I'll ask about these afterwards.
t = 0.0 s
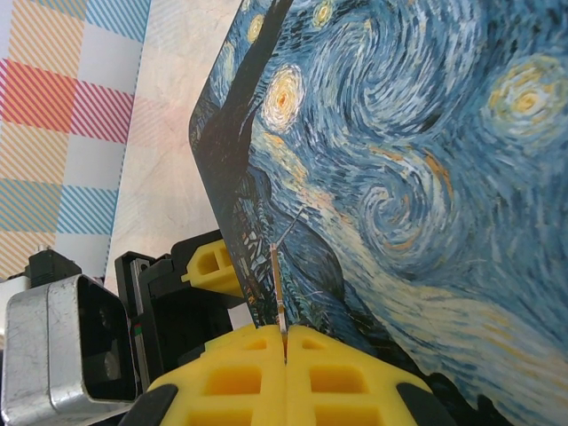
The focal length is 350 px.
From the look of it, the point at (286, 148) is 11.6 cm from the camera.
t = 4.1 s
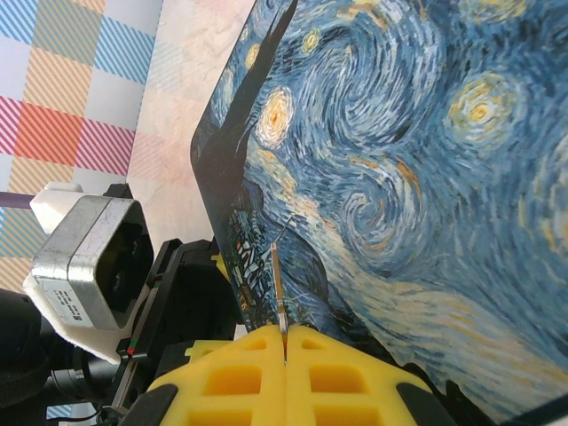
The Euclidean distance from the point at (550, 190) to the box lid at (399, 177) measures 3.1 cm.
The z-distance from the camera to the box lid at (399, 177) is 8.6 cm.
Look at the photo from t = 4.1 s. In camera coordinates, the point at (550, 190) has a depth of 6.2 cm.
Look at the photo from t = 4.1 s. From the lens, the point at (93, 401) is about 19.1 cm away.
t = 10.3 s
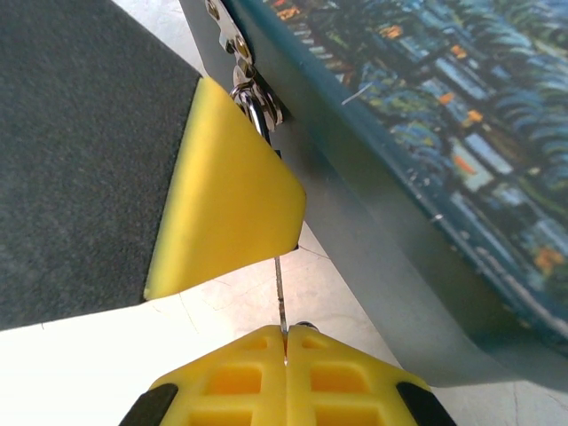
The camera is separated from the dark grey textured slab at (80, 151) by 4.8 cm.
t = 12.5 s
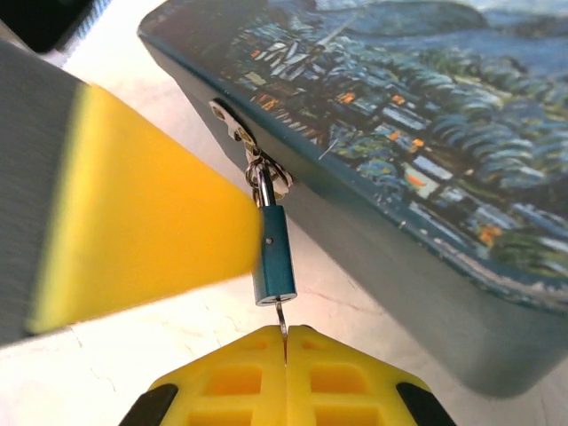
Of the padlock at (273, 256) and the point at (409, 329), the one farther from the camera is the point at (409, 329).
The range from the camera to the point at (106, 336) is 21.9 cm.
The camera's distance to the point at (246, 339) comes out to 8.3 cm.
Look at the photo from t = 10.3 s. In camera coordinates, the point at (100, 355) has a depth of 16.1 cm.
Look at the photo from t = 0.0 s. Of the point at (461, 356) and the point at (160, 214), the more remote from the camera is the point at (160, 214).
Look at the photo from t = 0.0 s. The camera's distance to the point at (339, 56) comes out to 10.0 cm.
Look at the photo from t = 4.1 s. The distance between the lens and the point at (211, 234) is 32.5 cm.
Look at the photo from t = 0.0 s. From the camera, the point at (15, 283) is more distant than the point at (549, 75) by 5.5 cm.
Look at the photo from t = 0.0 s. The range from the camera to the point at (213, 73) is 16.6 cm.
